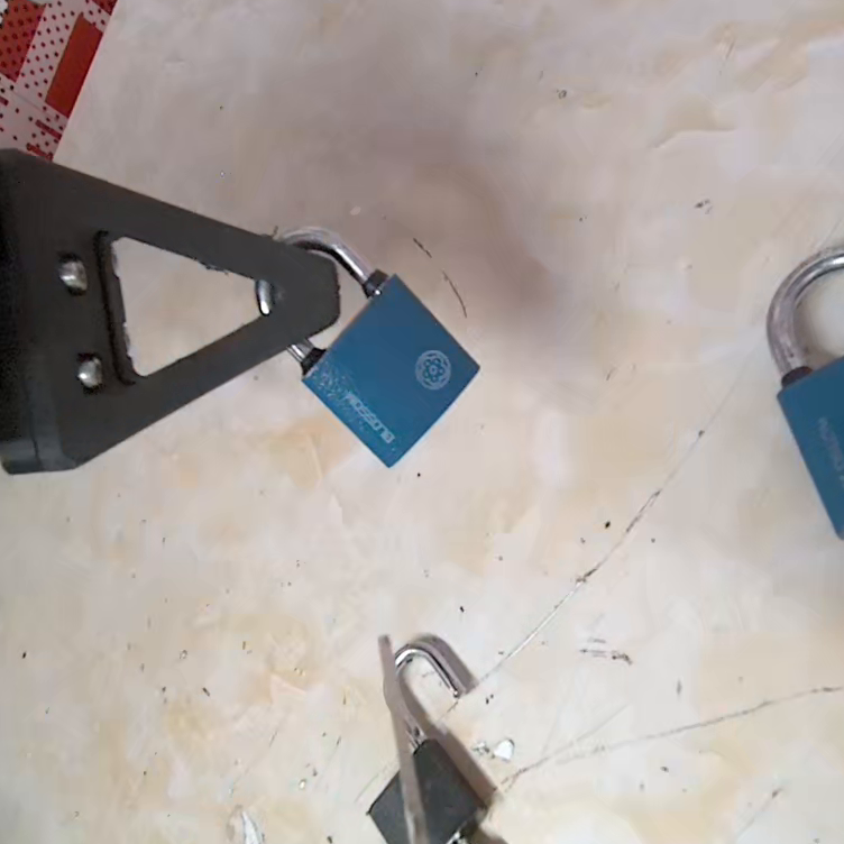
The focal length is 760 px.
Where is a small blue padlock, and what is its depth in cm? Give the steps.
Position in the image: (392, 373)
Endpoints: (305, 383), (404, 284)
Span in the image = √((404 − 305)² + (383 − 284)²) = 140 px
Actual span ≈ 3.6 cm
Distance = focal length × actual span / span in the image = 760 × 3.6 / 140 = 19.5 cm
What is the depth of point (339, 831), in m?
0.269
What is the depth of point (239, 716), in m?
0.310
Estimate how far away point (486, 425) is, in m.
0.268
